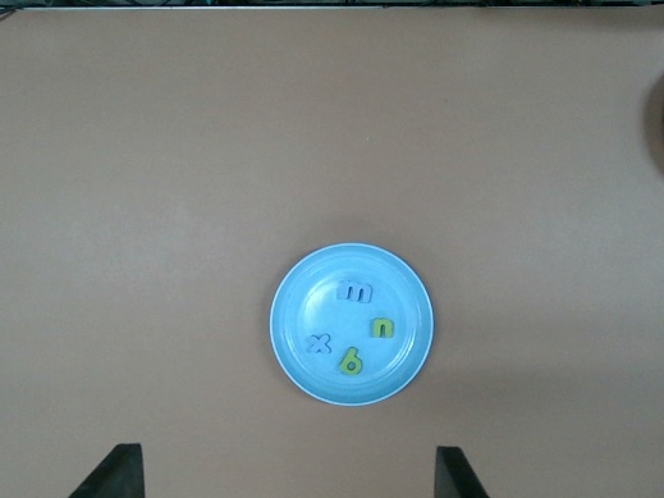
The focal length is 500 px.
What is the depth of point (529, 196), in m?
0.631
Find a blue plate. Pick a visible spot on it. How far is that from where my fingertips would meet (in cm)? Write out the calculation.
Where the fingertips would meet: pixel (288, 474), depth ≈ 16.4 cm
Blue plate: pixel (351, 313), depth ≈ 62.7 cm
Ahead = object depth − fingertip depth = 62.7 − 16.4 = 46.3 cm
Right of the fingertips ≈ 4.9 cm
Down from the fingertips ≈ -3.0 cm
Straight-line distance = √(ahead² + right² + down²) = √(46.3² + 4.9² + (-3.0)²) = 46.7 cm
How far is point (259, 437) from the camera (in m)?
0.636
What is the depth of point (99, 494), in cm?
12.2
